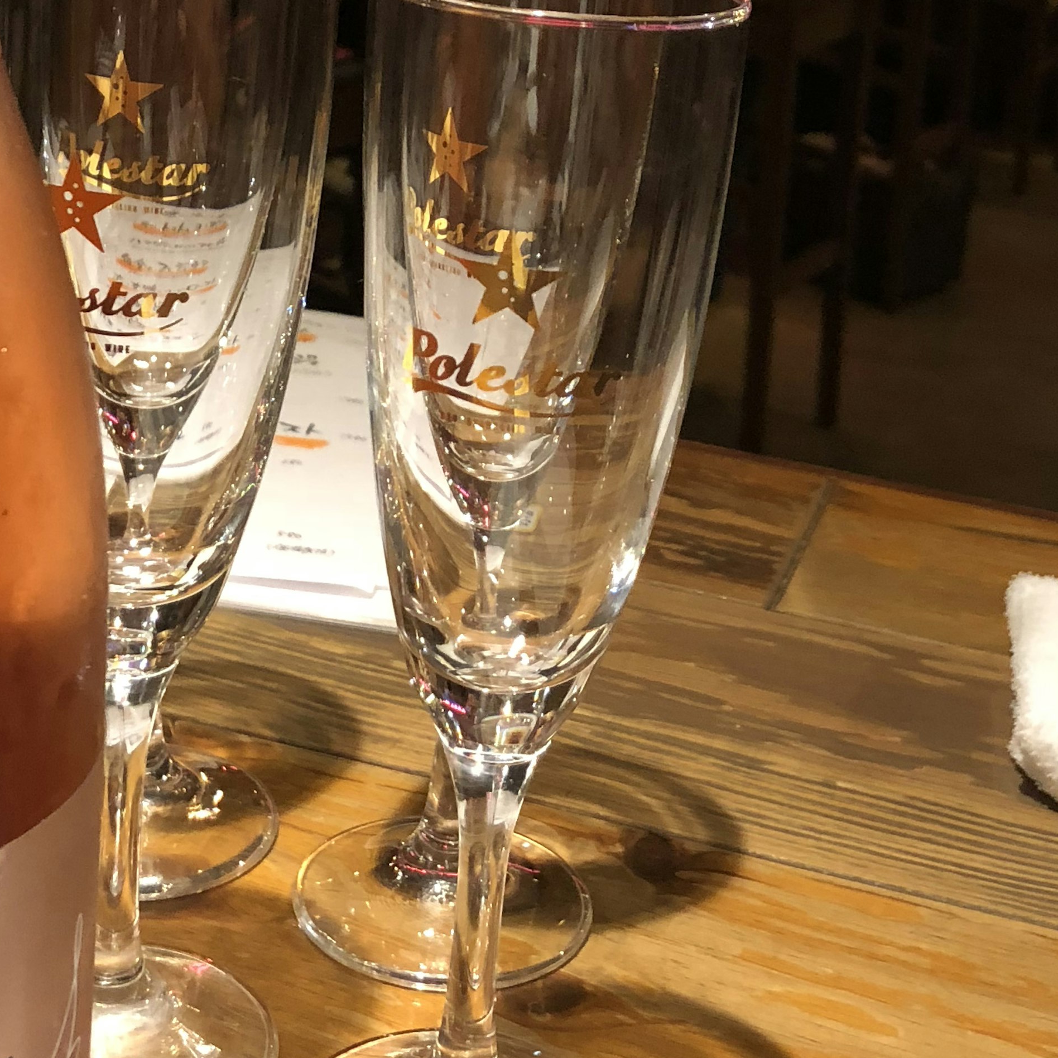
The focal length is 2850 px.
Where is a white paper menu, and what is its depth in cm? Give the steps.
Location: (319, 493)
Edge pixels: (308, 616), (331, 313)
Span in pixels = √((331 - 308)² + (616 - 313)²) = 304 px
Physical span ≈ 6.2 cm
Depth = focal length · physical span / span in pixels = 2850 · 6.2 / 304 = 58.1 cm
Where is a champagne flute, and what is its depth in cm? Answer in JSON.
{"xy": [513, 504], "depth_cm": 43.5}
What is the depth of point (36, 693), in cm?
40.0
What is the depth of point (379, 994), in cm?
46.9
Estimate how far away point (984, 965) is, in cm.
47.6
